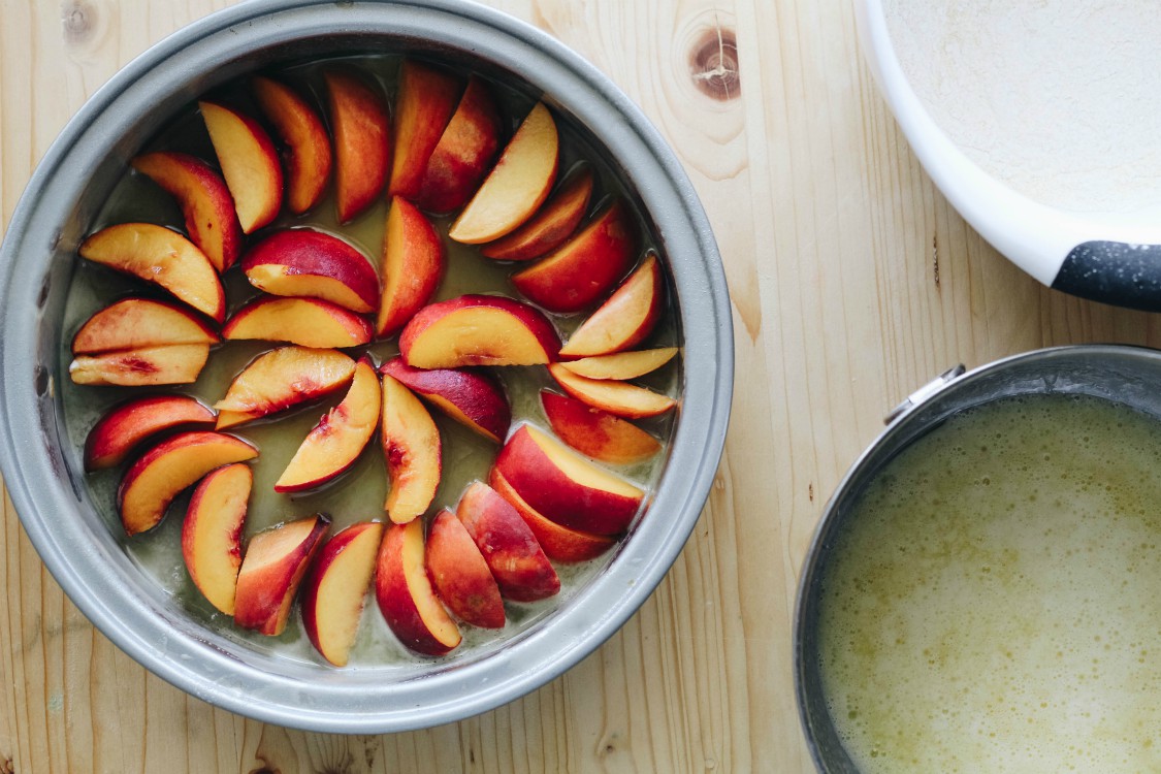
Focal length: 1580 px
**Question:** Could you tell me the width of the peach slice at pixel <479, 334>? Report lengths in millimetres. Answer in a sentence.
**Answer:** The span of the peach slice at pixel <479, 334> from edge to edge is 29 mm.

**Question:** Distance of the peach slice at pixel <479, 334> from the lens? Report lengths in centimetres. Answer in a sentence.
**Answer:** The camera is separated from the peach slice at pixel <479, 334> by 65.0 cm.

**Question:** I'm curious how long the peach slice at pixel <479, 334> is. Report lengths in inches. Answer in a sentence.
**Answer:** The length of the peach slice at pixel <479, 334> is about 2.5 in.

